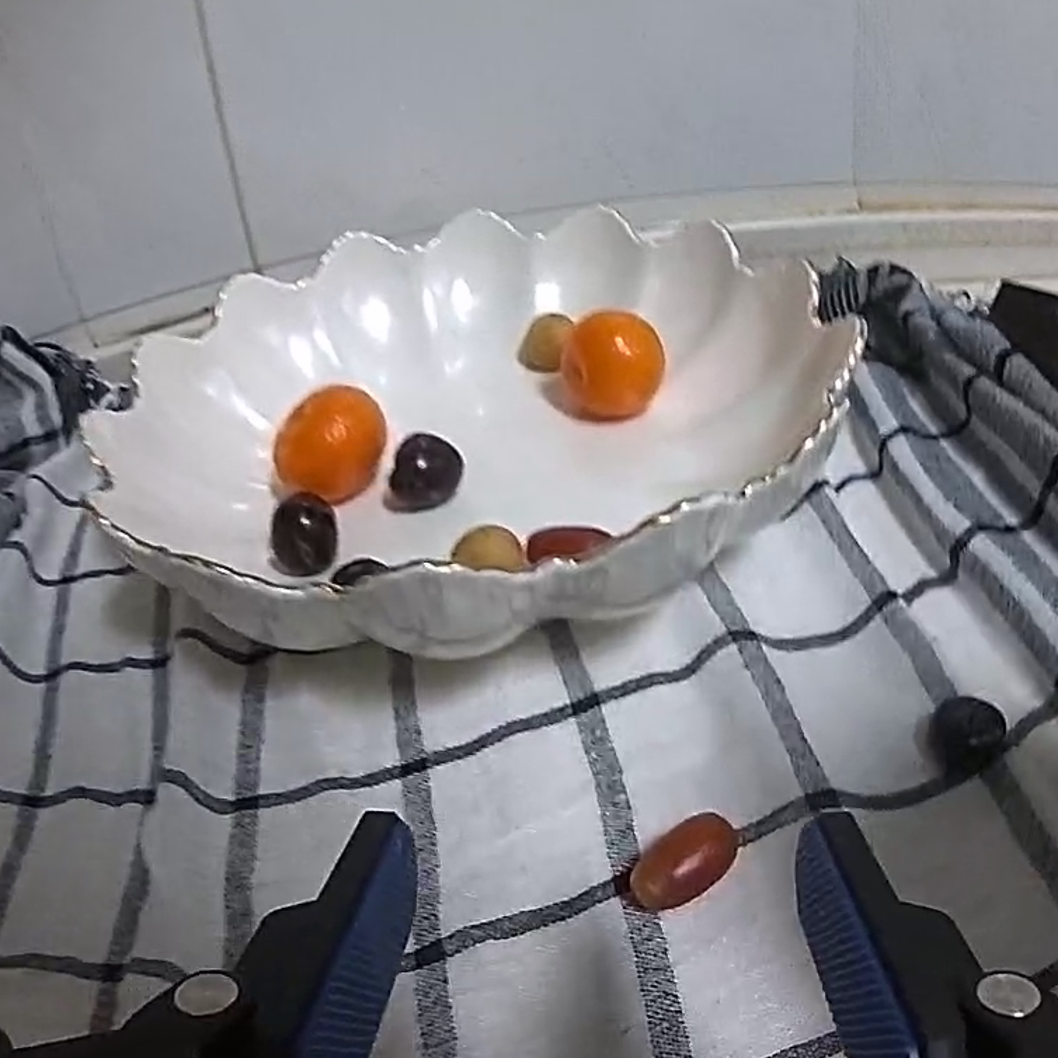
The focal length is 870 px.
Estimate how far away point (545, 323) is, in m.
0.38
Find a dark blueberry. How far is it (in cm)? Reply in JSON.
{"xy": [967, 726], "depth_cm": 22.2}
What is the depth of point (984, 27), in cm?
38.5
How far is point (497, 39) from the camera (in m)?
0.35
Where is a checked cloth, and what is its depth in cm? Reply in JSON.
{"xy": [195, 723], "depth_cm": 25.4}
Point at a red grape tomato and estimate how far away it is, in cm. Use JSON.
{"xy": [682, 859], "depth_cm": 19.9}
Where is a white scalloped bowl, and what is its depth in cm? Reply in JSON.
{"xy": [757, 498], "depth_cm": 23.1}
